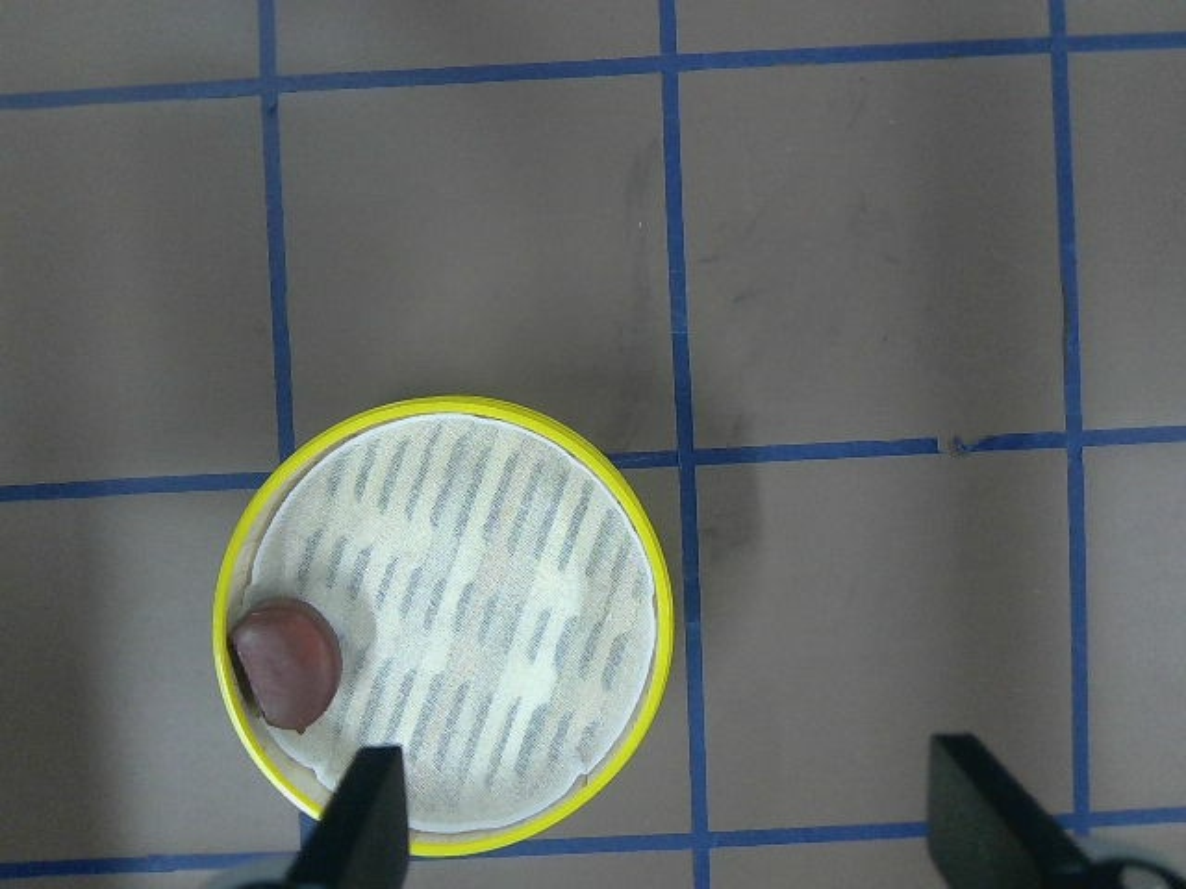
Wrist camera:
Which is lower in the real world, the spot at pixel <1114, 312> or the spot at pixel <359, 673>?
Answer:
The spot at pixel <1114, 312>.
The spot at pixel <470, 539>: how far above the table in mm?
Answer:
85mm.
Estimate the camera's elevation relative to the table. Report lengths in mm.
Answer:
524mm.
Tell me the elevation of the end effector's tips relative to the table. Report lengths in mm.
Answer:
366mm.
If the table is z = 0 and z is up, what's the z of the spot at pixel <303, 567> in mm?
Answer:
84mm.
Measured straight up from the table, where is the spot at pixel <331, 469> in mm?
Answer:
85mm.
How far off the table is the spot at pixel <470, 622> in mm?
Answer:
85mm.
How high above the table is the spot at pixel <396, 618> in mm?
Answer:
85mm.
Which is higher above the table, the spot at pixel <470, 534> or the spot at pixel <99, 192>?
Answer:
The spot at pixel <470, 534>.
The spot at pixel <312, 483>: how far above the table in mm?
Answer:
89mm.
